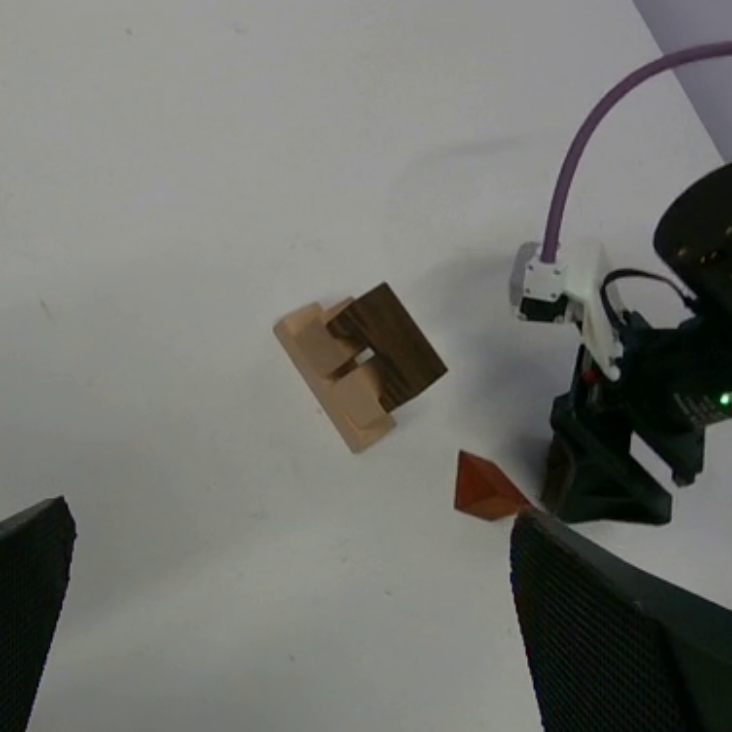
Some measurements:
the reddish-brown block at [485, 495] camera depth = 47.1cm
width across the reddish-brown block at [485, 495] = 3.2cm
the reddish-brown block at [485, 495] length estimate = 4.7cm
